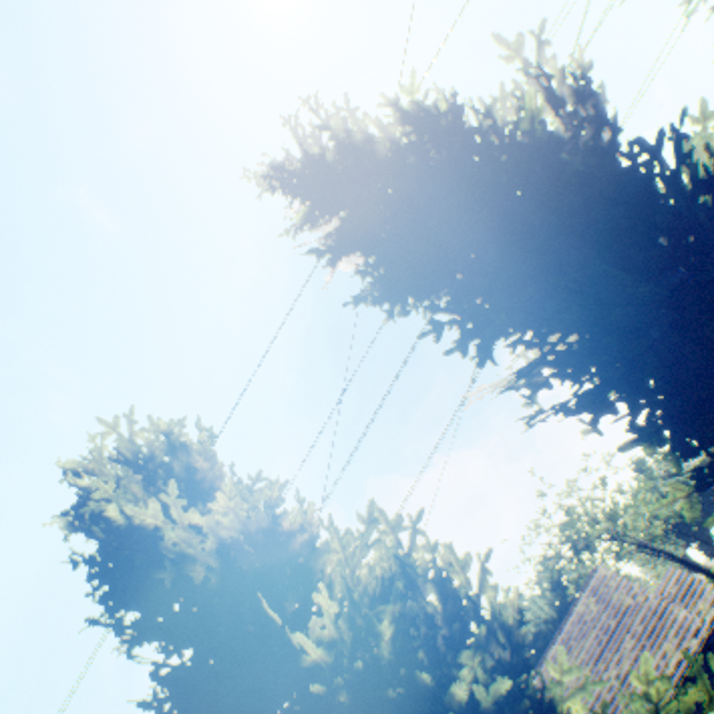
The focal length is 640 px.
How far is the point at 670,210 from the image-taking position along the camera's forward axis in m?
6.74

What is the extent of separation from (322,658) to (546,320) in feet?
13.6

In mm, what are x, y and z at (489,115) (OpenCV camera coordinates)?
(1368, -2591, 7407)

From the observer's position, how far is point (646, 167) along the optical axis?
19.4 feet

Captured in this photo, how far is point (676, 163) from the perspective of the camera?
6.04 m

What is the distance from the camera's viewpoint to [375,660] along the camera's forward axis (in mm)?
6033

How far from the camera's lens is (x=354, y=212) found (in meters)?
8.01

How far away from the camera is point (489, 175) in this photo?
24.3 feet

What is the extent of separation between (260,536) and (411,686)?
2275 millimetres

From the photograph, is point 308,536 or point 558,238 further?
point 308,536

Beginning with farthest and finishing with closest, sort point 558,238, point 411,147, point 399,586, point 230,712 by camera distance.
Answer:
point 411,147, point 230,712, point 558,238, point 399,586

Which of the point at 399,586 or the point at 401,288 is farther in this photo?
the point at 401,288

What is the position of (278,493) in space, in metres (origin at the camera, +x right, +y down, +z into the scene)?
(-0.99, 1.68, 7.74)

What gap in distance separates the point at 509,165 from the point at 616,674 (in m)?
24.1

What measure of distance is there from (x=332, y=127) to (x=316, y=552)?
5.06 metres

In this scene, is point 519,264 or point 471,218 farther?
point 519,264

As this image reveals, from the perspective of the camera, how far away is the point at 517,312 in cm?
691

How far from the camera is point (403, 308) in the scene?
8617 millimetres

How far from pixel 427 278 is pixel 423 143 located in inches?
64.6

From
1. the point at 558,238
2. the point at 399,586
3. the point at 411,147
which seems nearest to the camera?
the point at 399,586

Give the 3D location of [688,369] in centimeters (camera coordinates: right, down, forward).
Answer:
(291, 13, 626)

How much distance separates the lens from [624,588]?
2728 cm

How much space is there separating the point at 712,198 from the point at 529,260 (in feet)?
5.29
